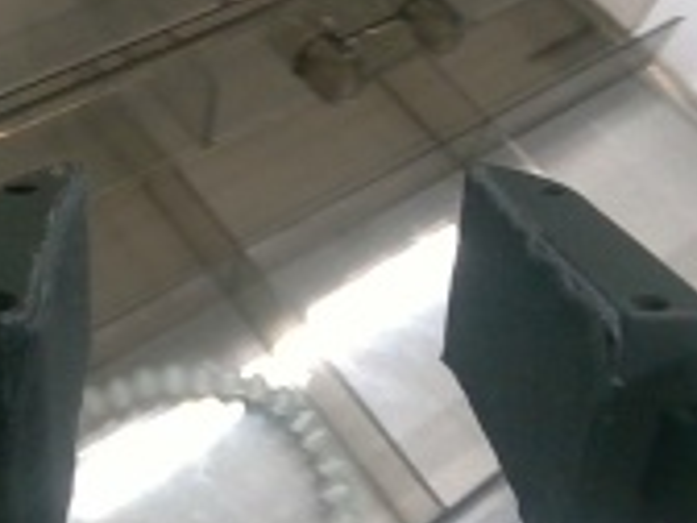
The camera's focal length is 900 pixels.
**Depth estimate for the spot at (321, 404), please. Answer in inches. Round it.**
7 inches

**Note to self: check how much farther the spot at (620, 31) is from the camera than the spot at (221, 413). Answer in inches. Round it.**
3 inches

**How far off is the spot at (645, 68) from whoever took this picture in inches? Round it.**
11 inches

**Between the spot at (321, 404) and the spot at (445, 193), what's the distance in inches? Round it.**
3 inches

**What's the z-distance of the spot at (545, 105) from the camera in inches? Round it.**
9 inches

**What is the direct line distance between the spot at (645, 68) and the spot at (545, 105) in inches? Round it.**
2 inches

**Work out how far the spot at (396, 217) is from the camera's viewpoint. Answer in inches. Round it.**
9 inches

